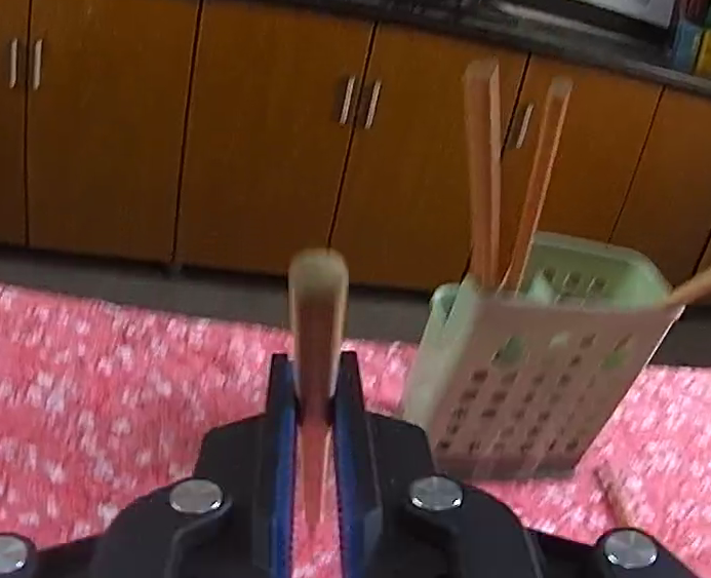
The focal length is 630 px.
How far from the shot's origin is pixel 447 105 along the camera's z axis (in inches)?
54.73

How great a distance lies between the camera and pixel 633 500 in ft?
1.269

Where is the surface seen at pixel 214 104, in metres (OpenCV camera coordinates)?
(-0.305, -0.400, 1.309)

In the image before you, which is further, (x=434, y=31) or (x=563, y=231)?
(x=563, y=231)

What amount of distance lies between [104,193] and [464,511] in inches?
57.53

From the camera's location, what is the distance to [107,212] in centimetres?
141.7

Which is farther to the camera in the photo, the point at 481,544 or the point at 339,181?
the point at 339,181

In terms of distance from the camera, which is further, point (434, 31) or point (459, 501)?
point (434, 31)

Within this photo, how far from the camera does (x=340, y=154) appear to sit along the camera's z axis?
142.1 centimetres

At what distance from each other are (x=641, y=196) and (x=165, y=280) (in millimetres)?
1291

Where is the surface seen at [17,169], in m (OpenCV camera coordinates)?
(-0.792, -0.266, 1.313)

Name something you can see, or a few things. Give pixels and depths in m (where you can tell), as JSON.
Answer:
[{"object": "pale green perforated utensil holder", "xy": [531, 369], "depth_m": 0.327}, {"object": "wooden chopstick", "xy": [316, 312]}]

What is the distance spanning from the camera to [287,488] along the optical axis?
3.45 inches

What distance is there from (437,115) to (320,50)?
1.021 feet

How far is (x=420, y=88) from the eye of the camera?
1359mm

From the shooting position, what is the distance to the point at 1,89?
3.933 ft

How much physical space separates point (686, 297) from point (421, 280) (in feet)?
4.439

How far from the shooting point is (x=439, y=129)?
4.659 feet
